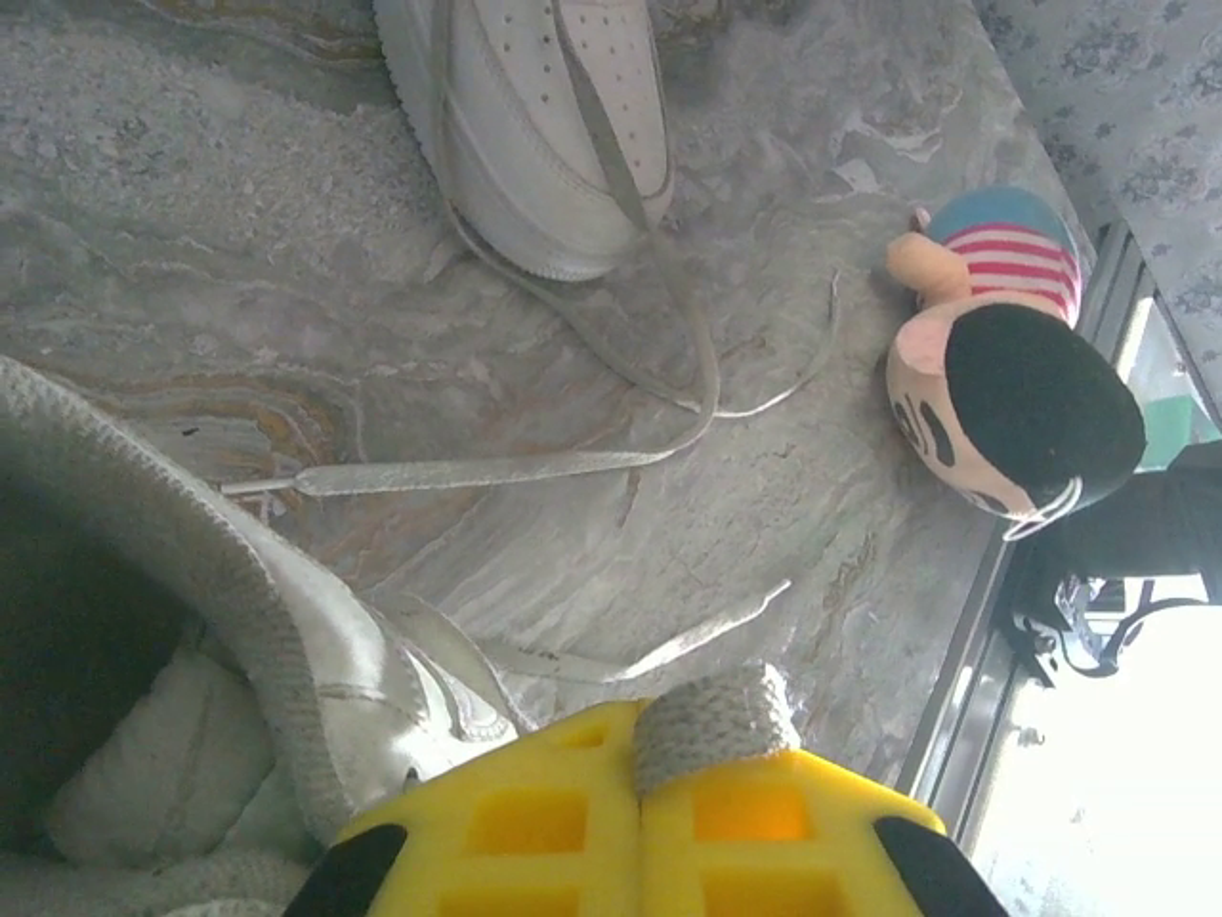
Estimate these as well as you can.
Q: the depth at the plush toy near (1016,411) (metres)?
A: The plush toy near (1016,411) sits about 0.317m away.
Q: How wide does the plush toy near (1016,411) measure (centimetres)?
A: Maybe 8.4cm.
